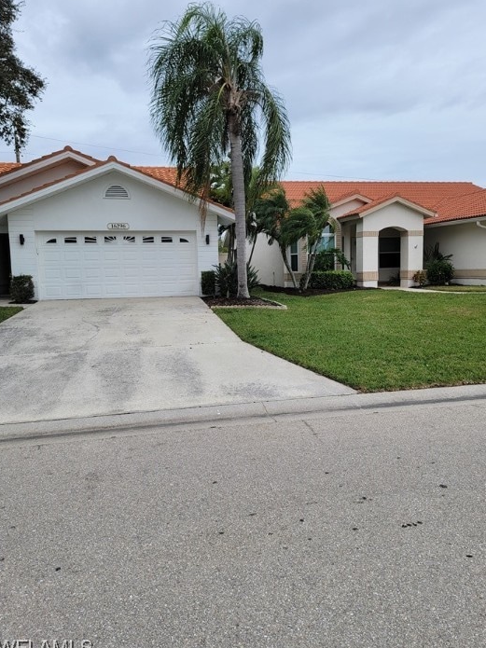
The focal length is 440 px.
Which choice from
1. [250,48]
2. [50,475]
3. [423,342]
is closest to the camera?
[50,475]

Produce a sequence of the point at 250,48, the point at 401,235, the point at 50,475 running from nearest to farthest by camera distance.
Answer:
1. the point at 50,475
2. the point at 250,48
3. the point at 401,235

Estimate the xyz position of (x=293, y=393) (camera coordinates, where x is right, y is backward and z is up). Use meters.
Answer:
(0.64, -5.68, -0.88)

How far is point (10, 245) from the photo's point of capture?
1407 centimetres

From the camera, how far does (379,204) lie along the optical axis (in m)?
18.5

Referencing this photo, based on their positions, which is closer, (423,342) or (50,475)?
(50,475)

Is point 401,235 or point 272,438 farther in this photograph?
point 401,235

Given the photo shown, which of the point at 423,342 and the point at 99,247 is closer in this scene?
the point at 423,342

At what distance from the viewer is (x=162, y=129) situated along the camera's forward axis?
1202 cm

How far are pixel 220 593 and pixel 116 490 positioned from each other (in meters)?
1.35

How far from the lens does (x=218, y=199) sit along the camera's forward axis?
16792 mm

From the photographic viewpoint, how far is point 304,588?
238cm

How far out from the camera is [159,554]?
2.68m

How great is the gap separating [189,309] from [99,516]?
9.40m

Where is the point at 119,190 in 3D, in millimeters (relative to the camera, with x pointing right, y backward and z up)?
(-4082, -14659, 4435)

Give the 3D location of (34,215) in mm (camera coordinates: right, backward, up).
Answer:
(-6690, -14268, 3492)

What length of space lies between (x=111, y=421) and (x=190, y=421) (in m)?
0.87

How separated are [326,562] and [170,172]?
754 inches

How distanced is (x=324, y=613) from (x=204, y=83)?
12.7 meters

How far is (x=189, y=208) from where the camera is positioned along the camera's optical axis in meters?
15.2

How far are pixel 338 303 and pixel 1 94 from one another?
11229 millimetres

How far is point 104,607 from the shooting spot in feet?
7.51

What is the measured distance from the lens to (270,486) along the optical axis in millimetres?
3417
